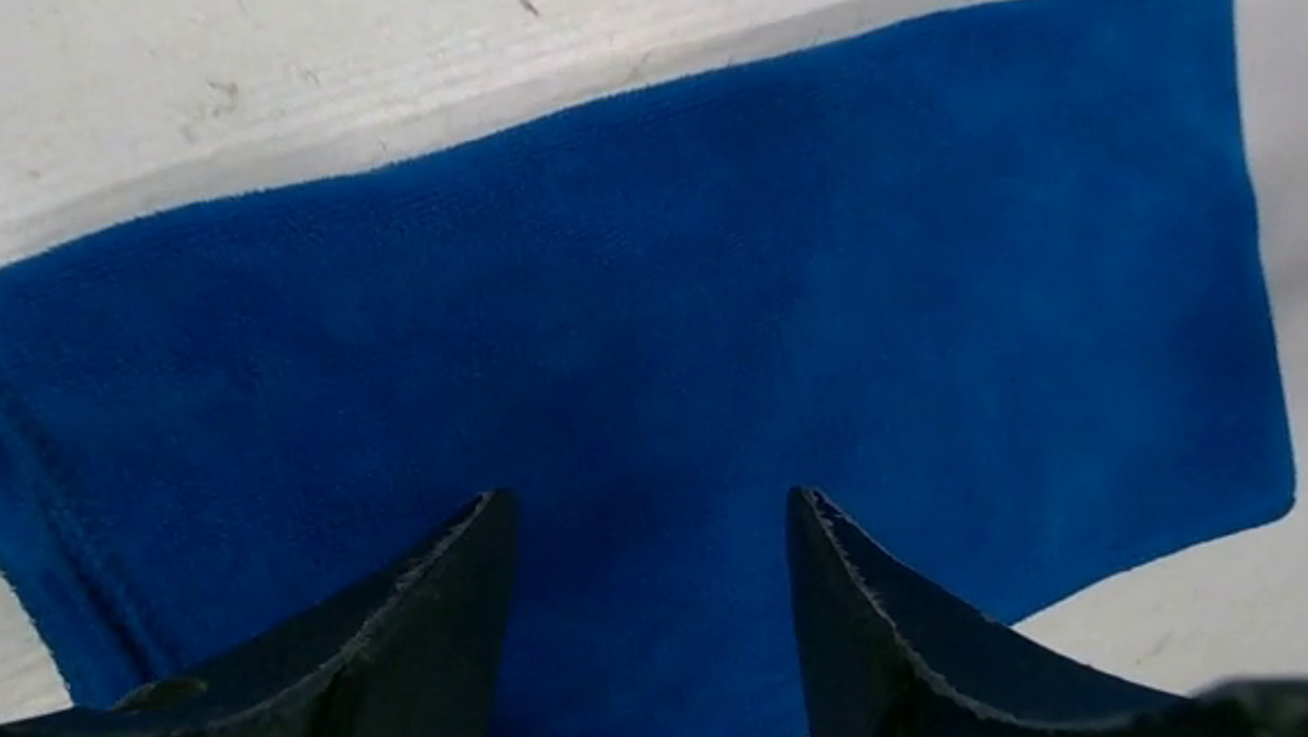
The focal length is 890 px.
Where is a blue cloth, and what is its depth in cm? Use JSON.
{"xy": [926, 268], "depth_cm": 21.0}
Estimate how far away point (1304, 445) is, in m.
0.29
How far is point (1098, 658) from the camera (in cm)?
26.4
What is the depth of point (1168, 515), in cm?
24.1
